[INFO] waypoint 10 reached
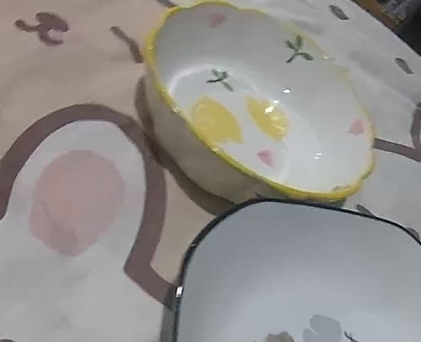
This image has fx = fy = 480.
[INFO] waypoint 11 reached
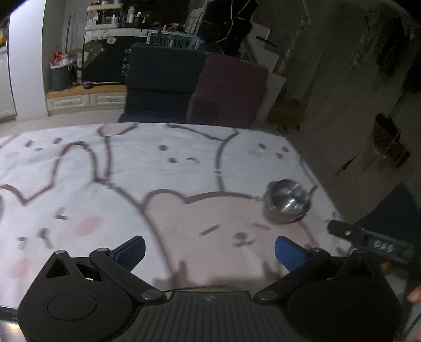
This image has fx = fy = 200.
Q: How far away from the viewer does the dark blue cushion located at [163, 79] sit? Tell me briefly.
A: About 878mm from the camera.
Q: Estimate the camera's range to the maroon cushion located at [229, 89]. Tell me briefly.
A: 1688mm.
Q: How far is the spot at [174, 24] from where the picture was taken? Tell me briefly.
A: Roughly 1397mm.
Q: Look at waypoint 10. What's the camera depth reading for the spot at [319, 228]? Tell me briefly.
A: Estimated at 244mm.
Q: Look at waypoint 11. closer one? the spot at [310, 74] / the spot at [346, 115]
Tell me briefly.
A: The spot at [346, 115], it seems.
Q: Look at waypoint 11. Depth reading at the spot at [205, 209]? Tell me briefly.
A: About 344mm from the camera.
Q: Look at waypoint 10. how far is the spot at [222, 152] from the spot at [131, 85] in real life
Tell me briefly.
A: Close to 88mm.
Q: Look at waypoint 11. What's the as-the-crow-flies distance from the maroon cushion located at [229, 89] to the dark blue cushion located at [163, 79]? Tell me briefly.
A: 995mm or so.
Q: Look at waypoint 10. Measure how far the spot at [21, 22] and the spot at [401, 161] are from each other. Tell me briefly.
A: It's about 303mm.
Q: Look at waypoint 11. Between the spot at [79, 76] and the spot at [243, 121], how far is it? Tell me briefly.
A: Best guess: 1873mm.
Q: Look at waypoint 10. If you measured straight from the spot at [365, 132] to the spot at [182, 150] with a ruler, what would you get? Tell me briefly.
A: The distance is about 124mm.
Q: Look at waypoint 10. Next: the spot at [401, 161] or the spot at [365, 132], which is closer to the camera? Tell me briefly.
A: The spot at [365, 132] is closer to the camera.
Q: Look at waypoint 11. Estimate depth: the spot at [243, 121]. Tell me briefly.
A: It's about 2104mm away.
